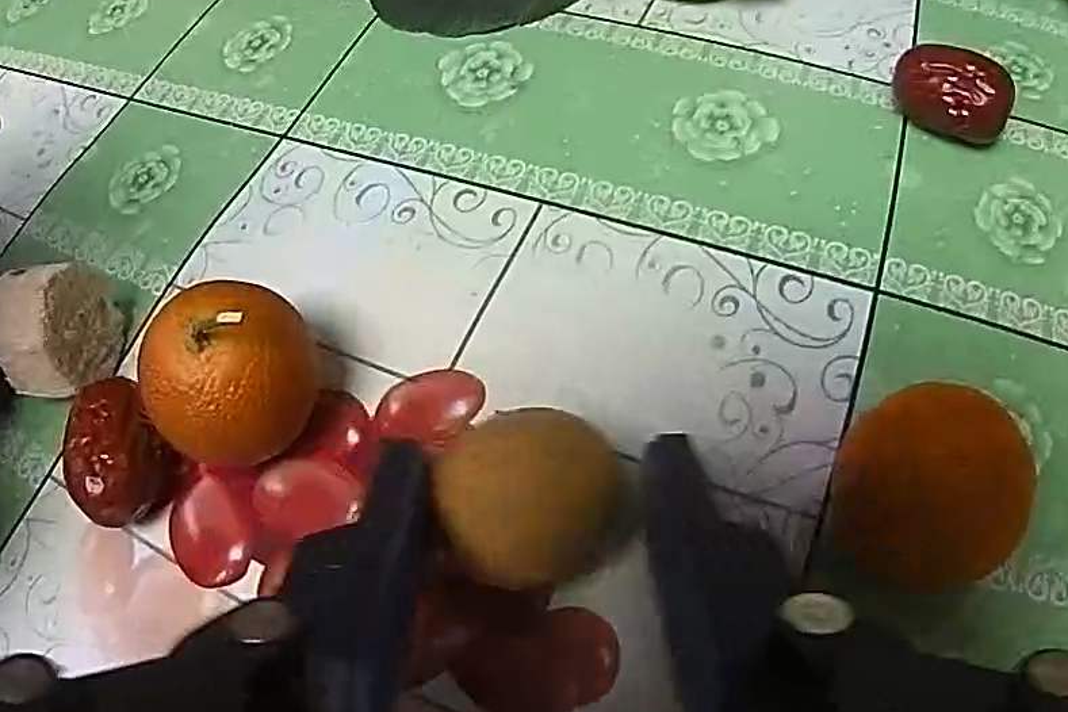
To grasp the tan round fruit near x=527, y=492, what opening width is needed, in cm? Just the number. 2.6
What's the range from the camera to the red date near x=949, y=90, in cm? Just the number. 15.7
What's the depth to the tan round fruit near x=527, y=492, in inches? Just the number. 4.3
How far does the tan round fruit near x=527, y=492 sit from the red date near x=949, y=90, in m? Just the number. 0.120
